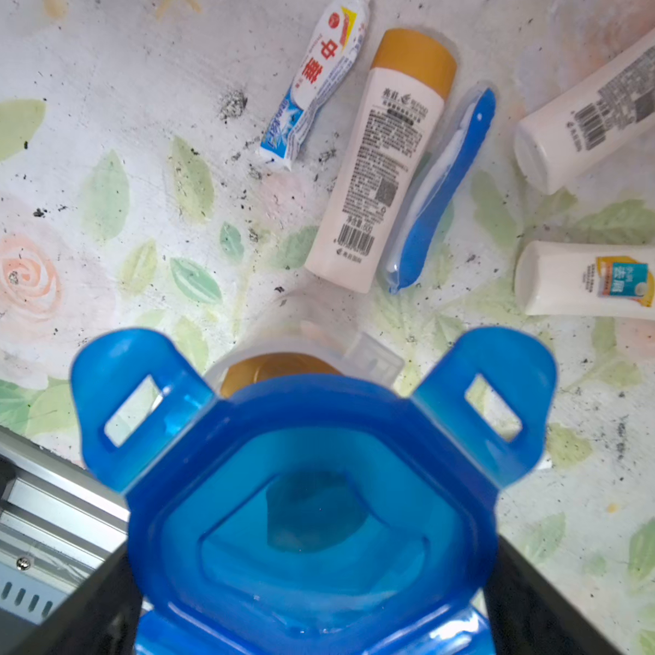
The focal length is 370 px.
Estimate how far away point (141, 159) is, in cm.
21.0
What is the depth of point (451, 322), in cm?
23.3
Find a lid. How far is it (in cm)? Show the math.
Pixel: (412, 53)
Opposite edges: (380, 43), (454, 76)
Span in the image = sqrt((454 - 380)**2 + (76 - 43)**2) = 81 px
Actual span ~ 4.0 cm
Depth = focal length * actual span / span in the image = 370 * 4.0 / 81 = 18.3 cm
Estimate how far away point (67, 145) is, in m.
0.208
